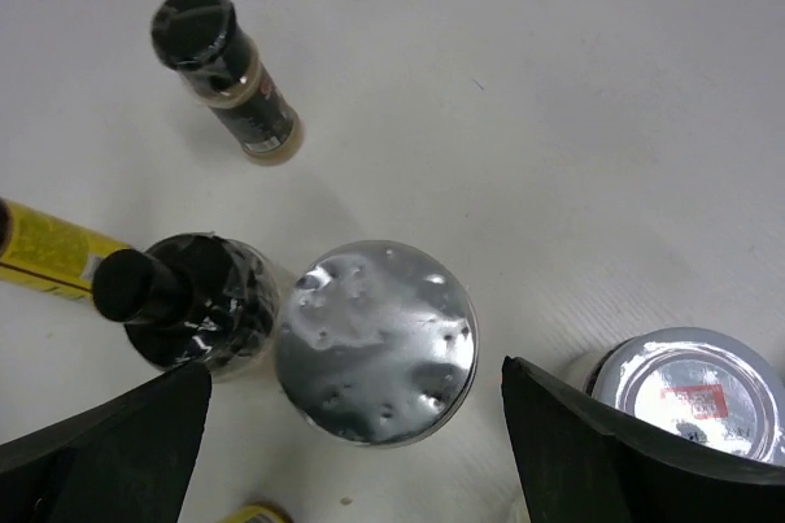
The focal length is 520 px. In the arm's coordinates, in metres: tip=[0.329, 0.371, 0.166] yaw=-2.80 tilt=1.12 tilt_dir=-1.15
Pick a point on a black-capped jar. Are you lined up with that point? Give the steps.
Black-capped jar: at (195, 316)
Where the gripper would land, going straight down: (354, 371)
Error right in the image ≈ -0.063 m
Error up in the image ≈ 0.023 m
Image right, in the arm's axes = (cos(yaw), sin(yaw)) = (cos(-2.80), sin(-2.80)) = (-0.942, -0.335)
Image up, in the arm's axes = (-sin(yaw), cos(yaw)) = (0.335, -0.942)
Move = error right × image right + error up × image up = -0.063 × (-0.942, -0.335) + 0.023 × (0.335, -0.942) = (0.067, -0.001) m
Goal = tip + move = (0.329, 0.371) + (0.067, -0.001) = (0.396, 0.370) m
Distance to move = √(0.067² + (-0.001)²) = 0.067 m
Lined up (within 0.02 m)? 0.067 ≥ 0.02, so no
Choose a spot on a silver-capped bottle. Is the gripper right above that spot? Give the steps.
Silver-capped bottle: at (376, 341)
Where the gripper would land, going straight down: (354, 371)
Error right in the image ≈ 0.008 m
Error up in the image ≈ 0.006 m
Image right, in the arm's axes = (cos(yaw), sin(yaw)) = (cos(-2.80), sin(-2.80)) = (-0.942, -0.335)
Image up, in the arm's axes = (-sin(yaw), cos(yaw)) = (0.335, -0.942)
Move = error right × image right + error up × image up = 0.008 × (-0.942, -0.335) + 0.006 × (0.335, -0.942) = (-0.006, -0.008) m
Goal = tip + move = (0.329, 0.371) + (-0.006, -0.008) = (0.323, 0.363) m
Distance to move = √((-0.006)² + (-0.008)²) = 0.010 m
Lined up (within 0.02 m)? 0.010 < 0.02, so yes
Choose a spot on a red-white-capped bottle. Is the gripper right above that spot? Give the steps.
Red-white-capped bottle: at (694, 399)
Where the gripper would land, going straight down: (354, 371)
Error right in the image ≈ 0.106 m
Error up in the image ≈ -0.008 m
Image right, in the arm's axes = (cos(yaw), sin(yaw)) = (cos(-2.80), sin(-2.80)) = (-0.942, -0.335)
Image up, in the arm's axes = (-sin(yaw), cos(yaw)) = (0.335, -0.942)
Move = error right × image right + error up × image up = 0.106 × (-0.942, -0.335) + (-0.008) × (0.335, -0.942) = (-0.103, -0.028) m
Goal = tip + move = (0.329, 0.371) + (-0.103, -0.028) = (0.226, 0.343) m
Distance to move = √((-0.103)² + (-0.028)²) = 0.107 m
Lined up (within 0.02 m)? 0.107 ≥ 0.02, so no
